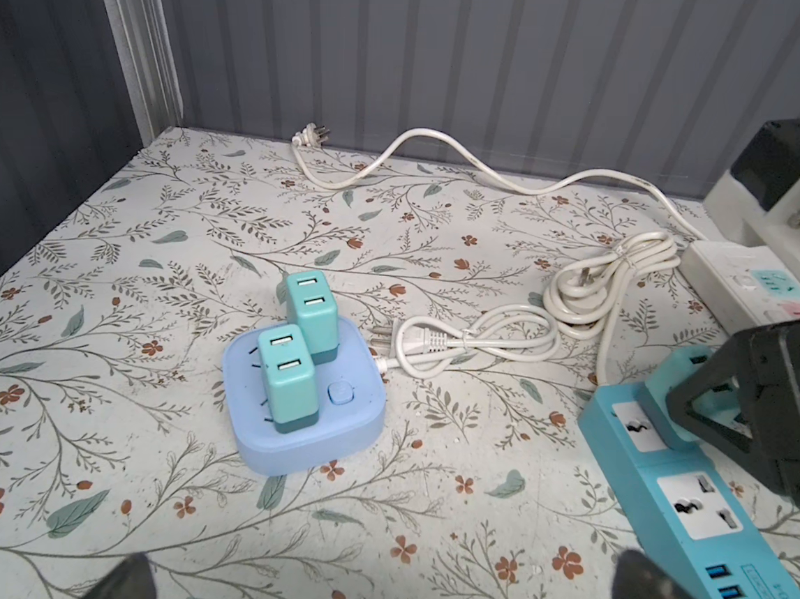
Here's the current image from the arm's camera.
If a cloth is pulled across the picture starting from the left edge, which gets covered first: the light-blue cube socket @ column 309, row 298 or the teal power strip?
the light-blue cube socket
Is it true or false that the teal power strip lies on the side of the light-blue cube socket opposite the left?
true
